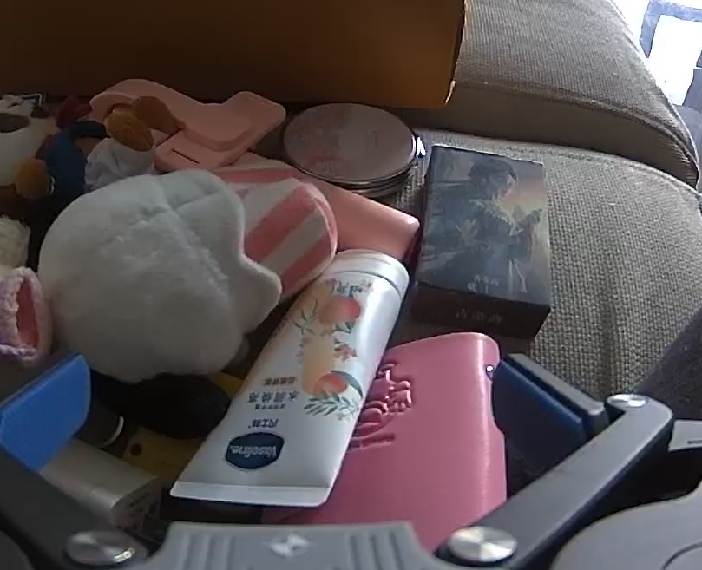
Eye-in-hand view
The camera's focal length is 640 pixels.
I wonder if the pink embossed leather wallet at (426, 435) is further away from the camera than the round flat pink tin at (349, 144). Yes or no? no
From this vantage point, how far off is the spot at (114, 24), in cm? 29.2 cm
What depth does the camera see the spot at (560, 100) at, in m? 0.376 m
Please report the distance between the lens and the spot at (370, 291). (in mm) 238 mm
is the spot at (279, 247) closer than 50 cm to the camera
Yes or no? yes
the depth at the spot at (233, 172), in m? 0.265 m
